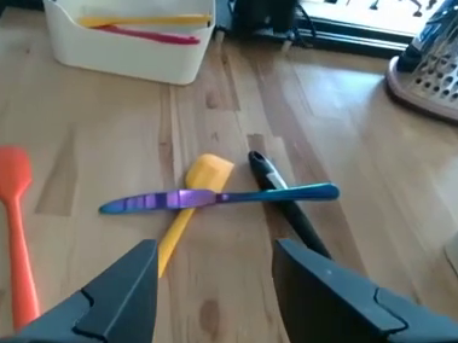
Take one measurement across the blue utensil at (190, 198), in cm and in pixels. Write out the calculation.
Actual span ≈ 22.5 cm
Endpoints: (104, 204), (338, 189)
Apparent span = √((338 − 104)² + (204 − 189)²) = 234 px
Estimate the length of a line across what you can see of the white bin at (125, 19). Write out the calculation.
Actual span ≈ 18.6 cm
Endpoints: (45, 5), (210, 35)
Apparent span = √((210 − 45)² + (35 − 5)²) = 168 px
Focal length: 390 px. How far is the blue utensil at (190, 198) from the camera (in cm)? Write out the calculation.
Depth = focal length × actual span / apparent span = 390 × 22.5 / 234 = 37.5 cm
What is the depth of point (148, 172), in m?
0.390
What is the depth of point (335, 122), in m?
0.503
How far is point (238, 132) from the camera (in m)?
0.456
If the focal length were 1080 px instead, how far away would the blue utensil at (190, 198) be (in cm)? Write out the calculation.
Depth = focal length × actual span / apparent span = 1080 × 22.5 / 234 = 103.8 cm
